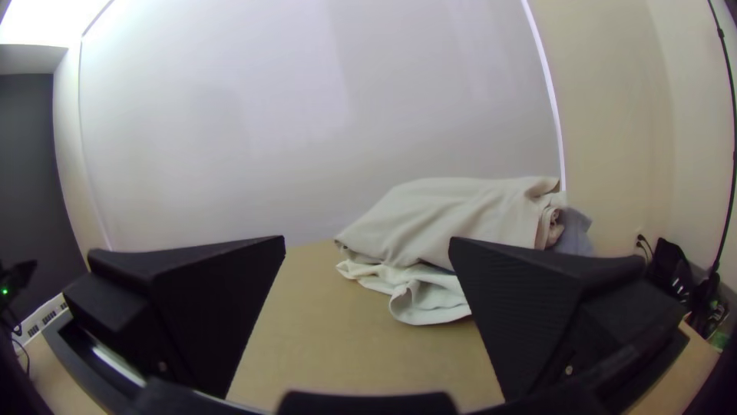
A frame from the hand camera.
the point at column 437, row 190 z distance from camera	39.9 cm
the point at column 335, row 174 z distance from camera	66.2 cm
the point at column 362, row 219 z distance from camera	40.2 cm
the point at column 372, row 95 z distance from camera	62.7 cm
